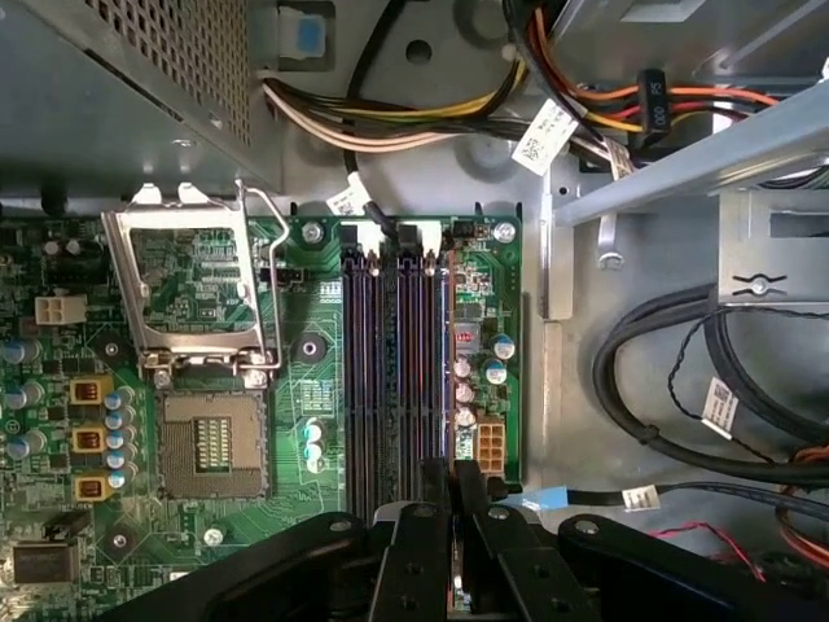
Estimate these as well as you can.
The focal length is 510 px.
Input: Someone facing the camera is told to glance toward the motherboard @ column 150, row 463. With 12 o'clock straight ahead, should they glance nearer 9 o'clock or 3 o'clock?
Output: 3 o'clock
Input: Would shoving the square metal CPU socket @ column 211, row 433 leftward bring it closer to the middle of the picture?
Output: No
